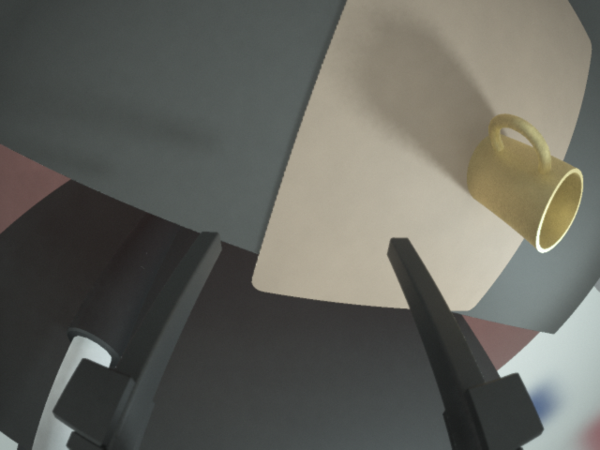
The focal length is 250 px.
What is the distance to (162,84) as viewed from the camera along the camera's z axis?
0.421 feet

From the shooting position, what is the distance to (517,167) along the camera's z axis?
13.0 centimetres

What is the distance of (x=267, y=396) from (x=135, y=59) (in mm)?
529

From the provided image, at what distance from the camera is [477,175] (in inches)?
6.68

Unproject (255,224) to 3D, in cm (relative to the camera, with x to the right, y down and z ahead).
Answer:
(-3.4, 0.0, 18.9)

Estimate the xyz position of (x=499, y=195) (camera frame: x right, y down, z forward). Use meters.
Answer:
(0.150, -0.022, 0.148)

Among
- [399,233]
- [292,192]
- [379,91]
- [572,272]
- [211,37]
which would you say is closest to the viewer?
[211,37]

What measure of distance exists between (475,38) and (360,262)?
0.715ft

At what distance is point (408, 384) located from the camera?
0.580 m

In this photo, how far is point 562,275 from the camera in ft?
1.108

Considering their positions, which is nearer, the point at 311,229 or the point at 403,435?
the point at 311,229

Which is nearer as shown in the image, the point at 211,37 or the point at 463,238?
the point at 211,37

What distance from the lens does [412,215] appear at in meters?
0.198

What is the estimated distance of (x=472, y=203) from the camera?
20.1 cm

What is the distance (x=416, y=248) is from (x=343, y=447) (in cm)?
44.4

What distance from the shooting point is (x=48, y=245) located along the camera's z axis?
1.219 feet

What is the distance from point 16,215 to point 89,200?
2.800 feet
